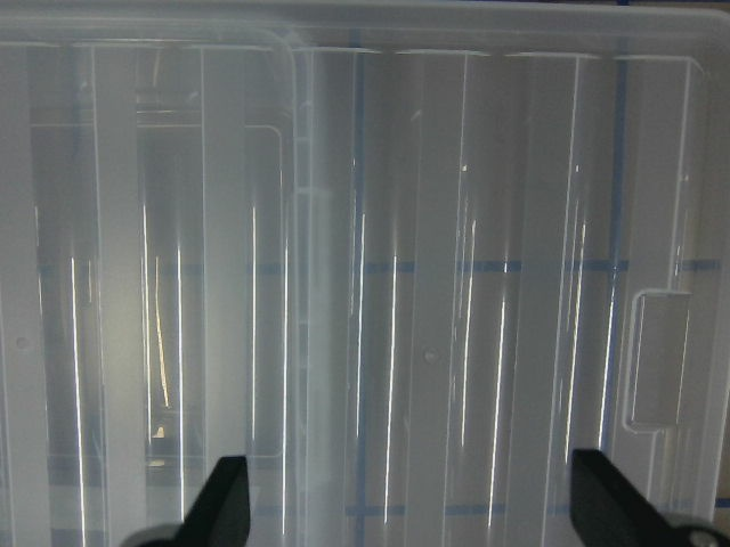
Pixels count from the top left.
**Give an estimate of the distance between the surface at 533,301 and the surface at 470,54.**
230 mm.

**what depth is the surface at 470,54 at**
467 mm.

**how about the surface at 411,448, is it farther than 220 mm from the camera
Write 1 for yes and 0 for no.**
1

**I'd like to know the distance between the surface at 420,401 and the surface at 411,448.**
47 mm.

